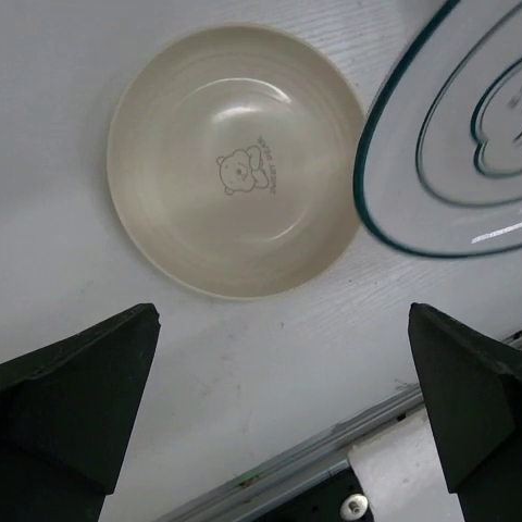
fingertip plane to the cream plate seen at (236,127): 0.204 meters
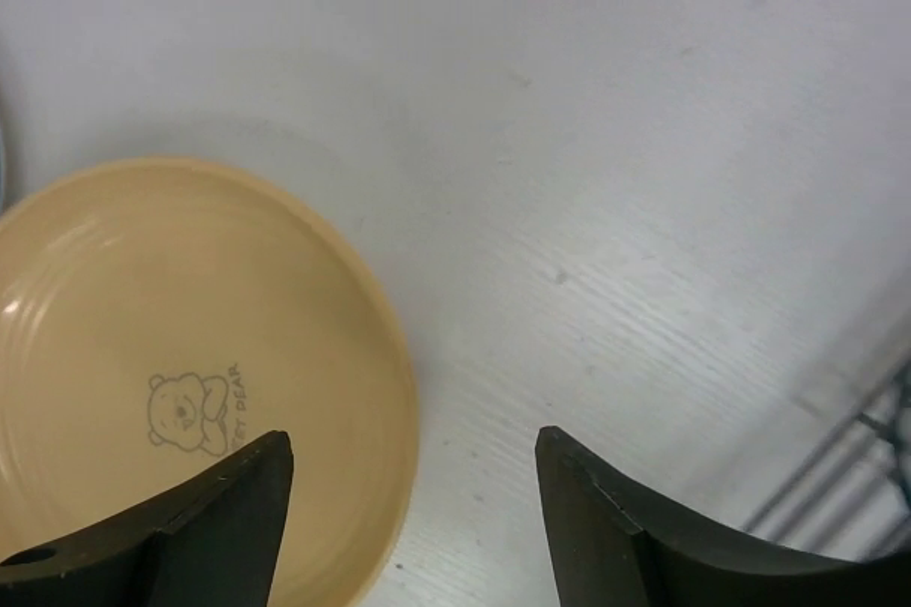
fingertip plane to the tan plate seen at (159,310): 0.096 meters
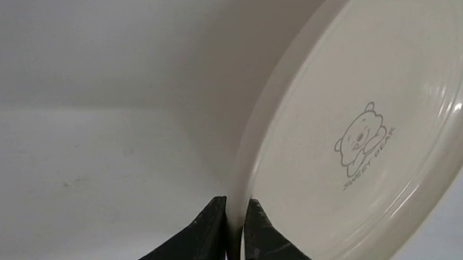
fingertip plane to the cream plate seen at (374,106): 0.055 meters
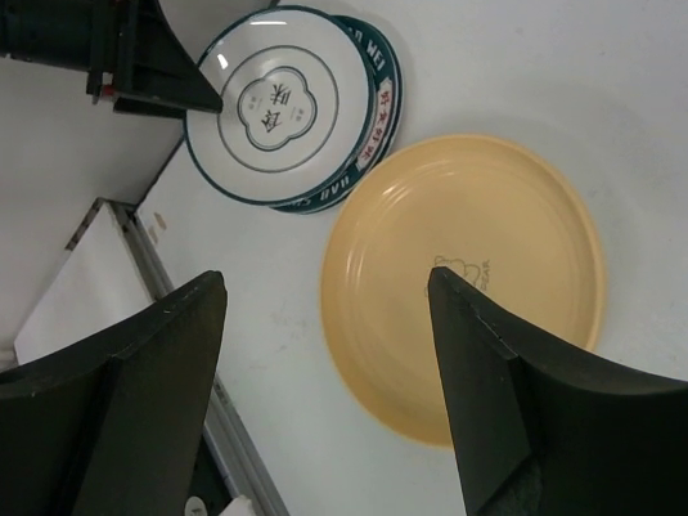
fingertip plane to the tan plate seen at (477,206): 0.151 meters
